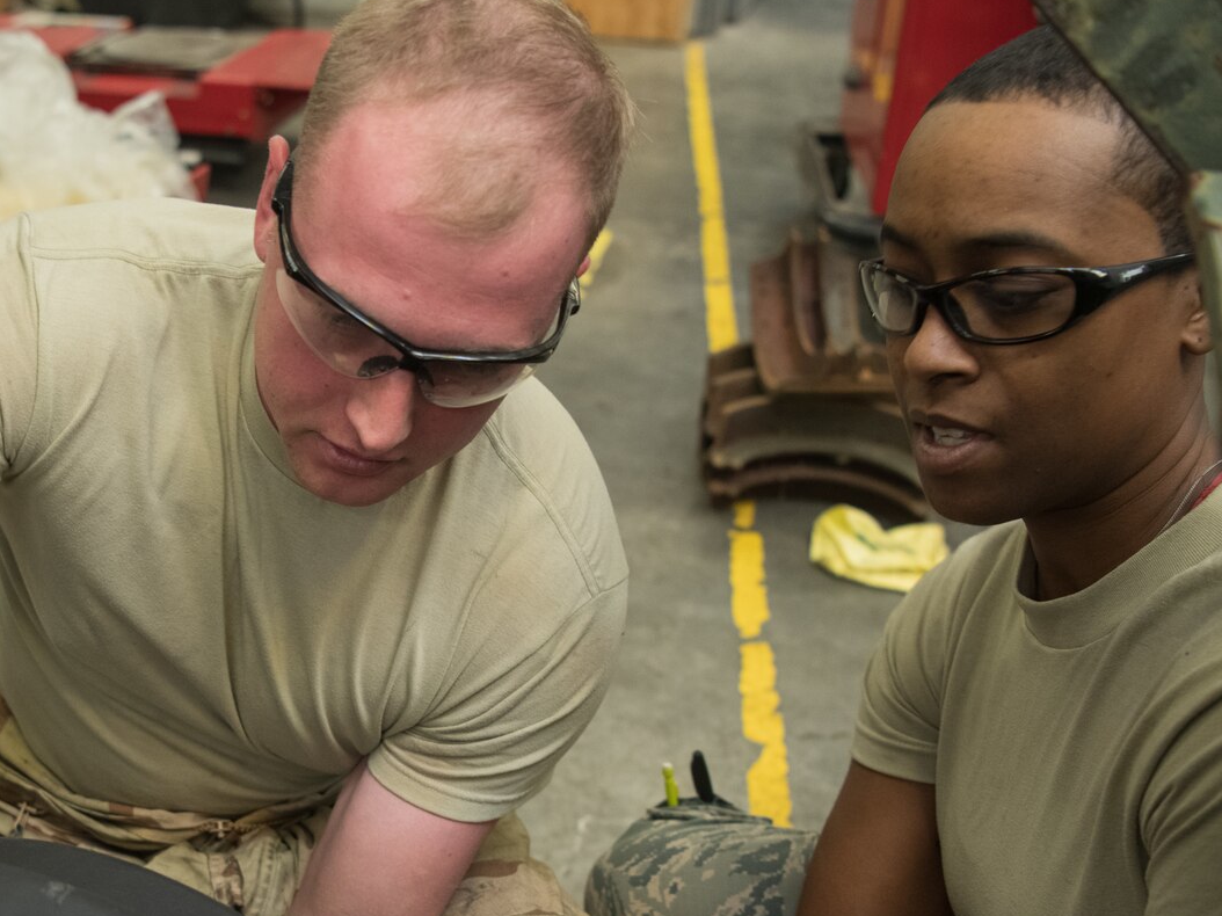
The z-distance from the camera to the man's safety glasses @ (1004, 299) is 1.040m.
